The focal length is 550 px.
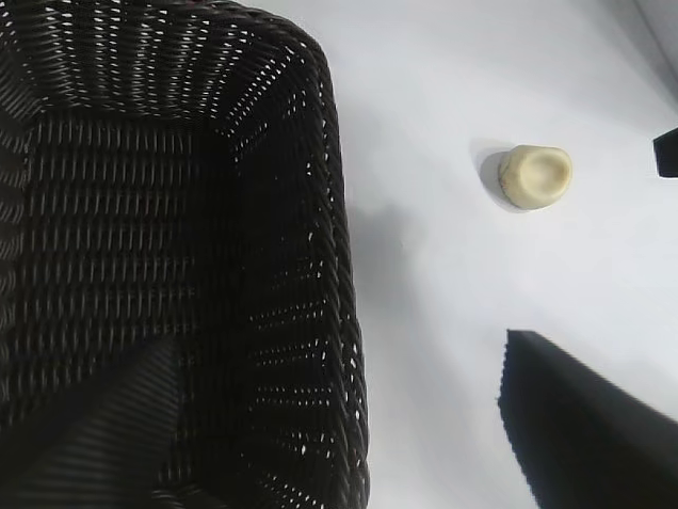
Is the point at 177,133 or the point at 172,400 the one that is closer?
the point at 172,400

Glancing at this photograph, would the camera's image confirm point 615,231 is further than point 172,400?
Yes

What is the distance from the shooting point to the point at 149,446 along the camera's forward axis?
104 millimetres

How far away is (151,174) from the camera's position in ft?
1.223

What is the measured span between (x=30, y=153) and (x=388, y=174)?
26.9 cm

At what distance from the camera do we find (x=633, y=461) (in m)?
0.076

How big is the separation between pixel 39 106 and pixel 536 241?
426mm

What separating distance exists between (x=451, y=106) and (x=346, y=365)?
329mm

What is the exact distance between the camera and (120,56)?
34.2 cm

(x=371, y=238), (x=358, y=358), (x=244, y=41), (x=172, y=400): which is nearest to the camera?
(x=172, y=400)

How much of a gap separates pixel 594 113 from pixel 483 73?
0.151 metres

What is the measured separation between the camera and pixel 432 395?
0.436 metres

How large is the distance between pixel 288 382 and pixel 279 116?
169 millimetres

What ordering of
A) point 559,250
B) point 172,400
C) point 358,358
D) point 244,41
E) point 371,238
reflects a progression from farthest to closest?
point 559,250 > point 371,238 > point 244,41 > point 358,358 > point 172,400

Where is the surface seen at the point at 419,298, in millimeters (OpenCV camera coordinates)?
(67, 36, 456)

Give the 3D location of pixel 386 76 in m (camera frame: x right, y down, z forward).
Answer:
(0.044, -0.165, 0.506)

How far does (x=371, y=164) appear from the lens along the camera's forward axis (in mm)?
472

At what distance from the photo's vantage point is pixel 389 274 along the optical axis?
450mm

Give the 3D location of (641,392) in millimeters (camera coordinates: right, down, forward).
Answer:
(288, 131, 529)

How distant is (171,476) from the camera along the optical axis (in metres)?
0.323

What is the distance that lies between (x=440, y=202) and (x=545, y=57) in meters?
0.247

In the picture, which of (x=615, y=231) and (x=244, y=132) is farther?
(x=615, y=231)

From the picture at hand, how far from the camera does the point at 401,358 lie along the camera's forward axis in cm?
43.3
